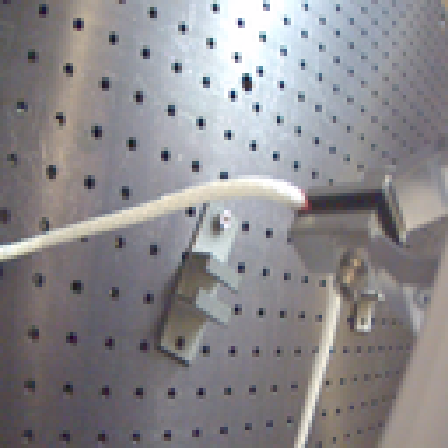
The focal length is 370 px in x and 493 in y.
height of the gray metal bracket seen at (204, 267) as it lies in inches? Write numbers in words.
one inch
